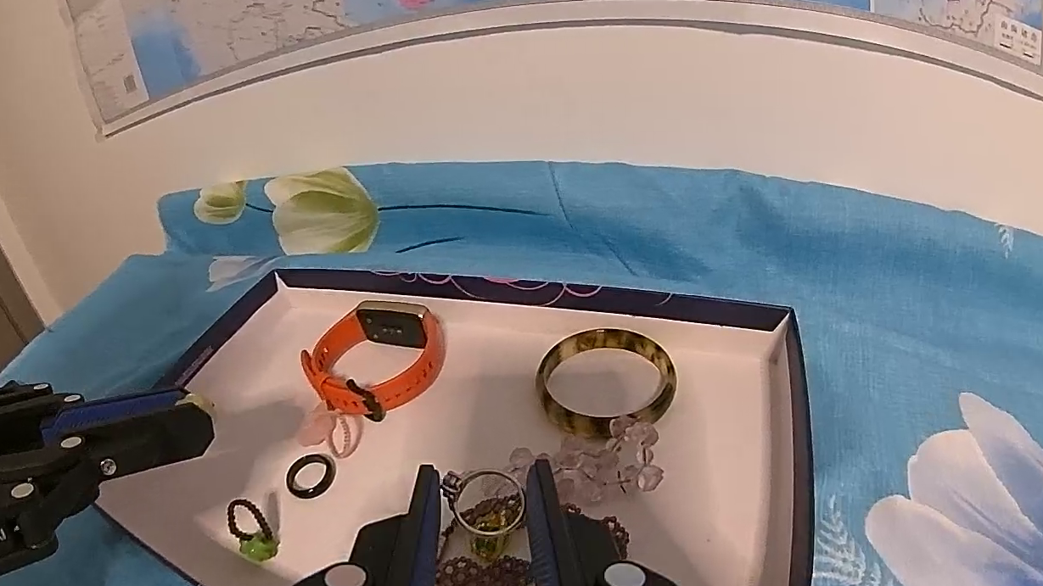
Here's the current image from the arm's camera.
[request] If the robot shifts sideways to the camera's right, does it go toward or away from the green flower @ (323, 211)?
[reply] Away from
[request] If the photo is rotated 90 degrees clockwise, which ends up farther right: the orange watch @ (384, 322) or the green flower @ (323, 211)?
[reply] The green flower
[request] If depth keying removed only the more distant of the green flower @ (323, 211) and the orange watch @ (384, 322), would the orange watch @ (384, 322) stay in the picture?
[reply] Yes
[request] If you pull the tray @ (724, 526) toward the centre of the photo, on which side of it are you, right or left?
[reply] Left
